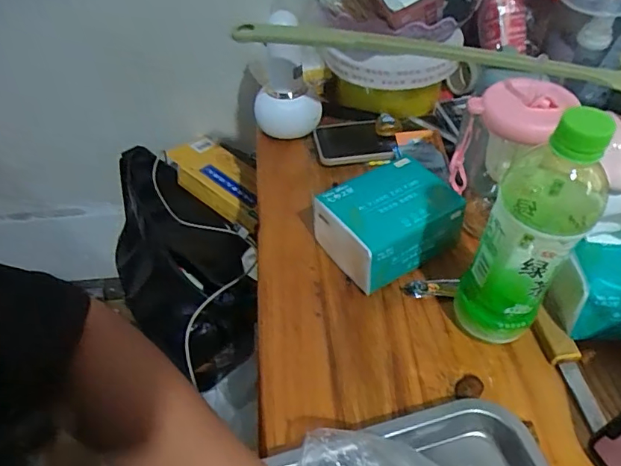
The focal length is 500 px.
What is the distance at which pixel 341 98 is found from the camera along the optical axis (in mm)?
695

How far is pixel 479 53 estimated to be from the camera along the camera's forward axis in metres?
0.48

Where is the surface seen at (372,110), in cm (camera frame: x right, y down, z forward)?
(8.4, -16.6, 67.7)

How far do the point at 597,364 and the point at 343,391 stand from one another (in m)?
0.23

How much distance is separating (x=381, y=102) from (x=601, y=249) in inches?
13.51

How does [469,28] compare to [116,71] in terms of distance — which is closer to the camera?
[469,28]

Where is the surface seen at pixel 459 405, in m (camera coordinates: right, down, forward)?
(0.113, 0.130, 0.376)

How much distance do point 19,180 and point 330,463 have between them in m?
0.90

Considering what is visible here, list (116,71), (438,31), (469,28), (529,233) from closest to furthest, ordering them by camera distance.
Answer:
(529,233)
(438,31)
(469,28)
(116,71)

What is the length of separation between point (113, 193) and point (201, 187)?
266 millimetres

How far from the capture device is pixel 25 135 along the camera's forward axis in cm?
92.3

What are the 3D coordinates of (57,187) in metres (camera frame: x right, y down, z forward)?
(-0.501, -0.091, 0.985)

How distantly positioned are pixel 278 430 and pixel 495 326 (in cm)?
19.6

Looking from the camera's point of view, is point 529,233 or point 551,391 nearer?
point 529,233

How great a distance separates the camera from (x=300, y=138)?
65.4 cm

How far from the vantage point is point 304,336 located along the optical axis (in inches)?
17.66

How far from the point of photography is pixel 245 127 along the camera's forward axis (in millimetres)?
863

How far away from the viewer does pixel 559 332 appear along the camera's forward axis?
1.359 feet

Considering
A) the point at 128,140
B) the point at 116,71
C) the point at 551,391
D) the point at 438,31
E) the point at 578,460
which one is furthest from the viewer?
the point at 128,140

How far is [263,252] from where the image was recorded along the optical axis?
53.2 centimetres

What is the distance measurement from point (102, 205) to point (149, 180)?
290 mm

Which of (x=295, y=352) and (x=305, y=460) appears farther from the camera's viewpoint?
(x=295, y=352)

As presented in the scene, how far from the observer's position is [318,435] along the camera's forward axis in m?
0.34
